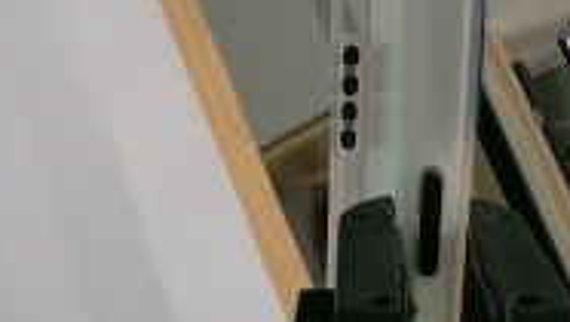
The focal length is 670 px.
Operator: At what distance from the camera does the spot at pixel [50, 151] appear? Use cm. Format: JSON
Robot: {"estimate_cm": 32.1}
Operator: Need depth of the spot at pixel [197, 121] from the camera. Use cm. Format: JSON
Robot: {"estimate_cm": 44.6}
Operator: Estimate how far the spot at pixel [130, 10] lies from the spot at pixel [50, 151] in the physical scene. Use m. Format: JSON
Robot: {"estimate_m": 0.150}
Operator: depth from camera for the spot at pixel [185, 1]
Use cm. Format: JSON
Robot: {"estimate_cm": 56.1}
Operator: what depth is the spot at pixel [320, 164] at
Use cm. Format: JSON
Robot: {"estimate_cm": 183.0}
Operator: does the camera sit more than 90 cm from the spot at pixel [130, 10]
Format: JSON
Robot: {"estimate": false}
